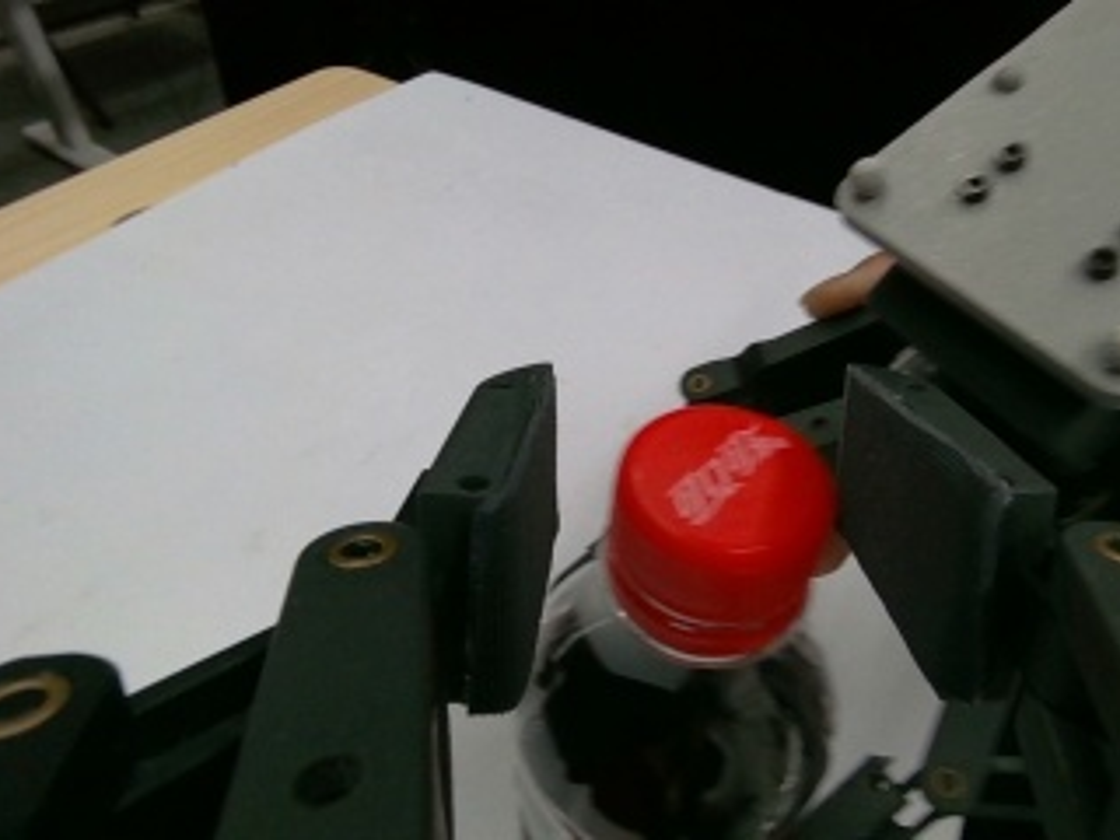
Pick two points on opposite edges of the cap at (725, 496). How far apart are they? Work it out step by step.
Actual span ≈ 3.3 cm
Edge pixels: (674, 652), (755, 410)
Span in the image = √((755 − 674)² + (652 − 410)²) = 255 px
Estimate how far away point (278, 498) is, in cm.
31.0
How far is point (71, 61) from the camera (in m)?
1.674
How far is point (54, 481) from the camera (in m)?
0.302
